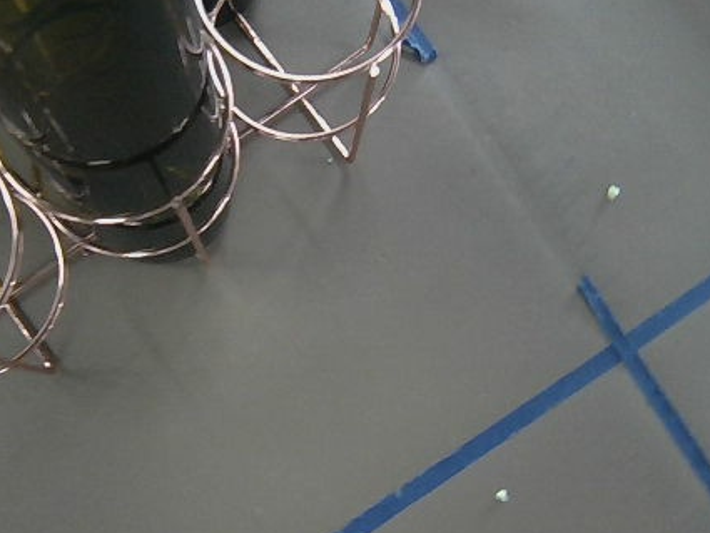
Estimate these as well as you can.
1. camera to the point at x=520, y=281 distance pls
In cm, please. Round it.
39 cm
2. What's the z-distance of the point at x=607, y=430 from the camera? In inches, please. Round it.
15 in
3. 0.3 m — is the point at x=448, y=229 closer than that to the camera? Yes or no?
no
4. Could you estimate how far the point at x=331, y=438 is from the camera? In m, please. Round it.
0.37 m
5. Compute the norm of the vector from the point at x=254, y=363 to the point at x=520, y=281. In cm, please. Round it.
14 cm
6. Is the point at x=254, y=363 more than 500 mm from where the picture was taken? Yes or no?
no
